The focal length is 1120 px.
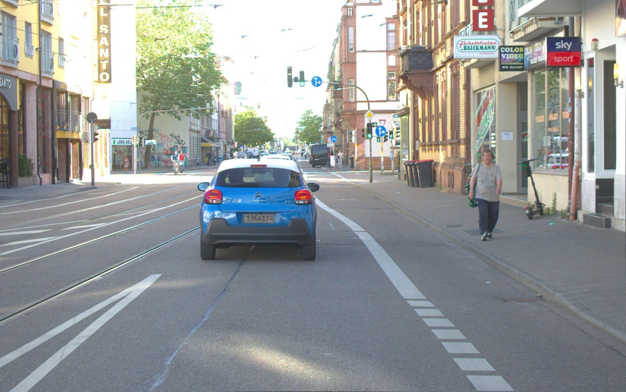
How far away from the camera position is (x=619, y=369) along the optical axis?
844 cm

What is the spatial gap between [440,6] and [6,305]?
37030mm

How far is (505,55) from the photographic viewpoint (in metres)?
28.9

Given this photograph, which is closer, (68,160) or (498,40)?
(498,40)

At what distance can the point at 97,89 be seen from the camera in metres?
65.8

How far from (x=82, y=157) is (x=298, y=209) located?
5028cm

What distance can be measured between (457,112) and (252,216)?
24918 mm

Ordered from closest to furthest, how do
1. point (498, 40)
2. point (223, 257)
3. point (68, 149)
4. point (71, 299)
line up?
point (71, 299)
point (223, 257)
point (498, 40)
point (68, 149)

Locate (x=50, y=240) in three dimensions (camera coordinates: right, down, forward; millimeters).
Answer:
(-4504, 834, 19317)

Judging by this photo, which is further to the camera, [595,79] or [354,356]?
[595,79]

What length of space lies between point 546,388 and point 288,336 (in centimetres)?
253

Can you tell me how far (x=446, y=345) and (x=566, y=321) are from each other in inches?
81.4

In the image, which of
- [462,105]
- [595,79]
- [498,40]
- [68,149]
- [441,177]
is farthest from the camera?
[68,149]

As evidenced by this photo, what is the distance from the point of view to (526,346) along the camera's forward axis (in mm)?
9292

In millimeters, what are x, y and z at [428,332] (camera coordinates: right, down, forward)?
(1036, 1224, 9815)

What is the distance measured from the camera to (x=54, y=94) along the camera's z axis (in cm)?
5628

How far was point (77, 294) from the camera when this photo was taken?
12063mm

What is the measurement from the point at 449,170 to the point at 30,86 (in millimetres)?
20147

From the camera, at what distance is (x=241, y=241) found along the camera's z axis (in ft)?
50.9

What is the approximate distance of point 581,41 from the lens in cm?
2070

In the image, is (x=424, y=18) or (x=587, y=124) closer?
(x=587, y=124)

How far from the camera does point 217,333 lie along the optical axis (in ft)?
31.6

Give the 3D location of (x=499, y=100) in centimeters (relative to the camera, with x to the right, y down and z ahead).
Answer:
(538, -260, 3194)
